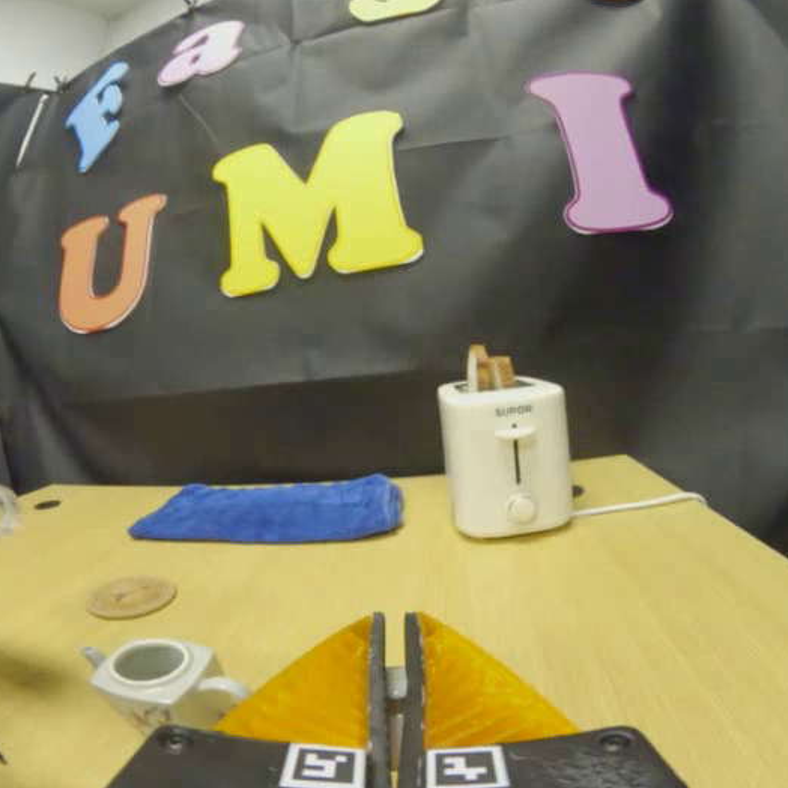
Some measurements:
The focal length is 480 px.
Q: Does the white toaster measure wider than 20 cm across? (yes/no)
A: no
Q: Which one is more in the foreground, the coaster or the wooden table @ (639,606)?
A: the wooden table
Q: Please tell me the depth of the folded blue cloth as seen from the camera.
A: 57.4 cm
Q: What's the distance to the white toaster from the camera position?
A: 45.2 cm
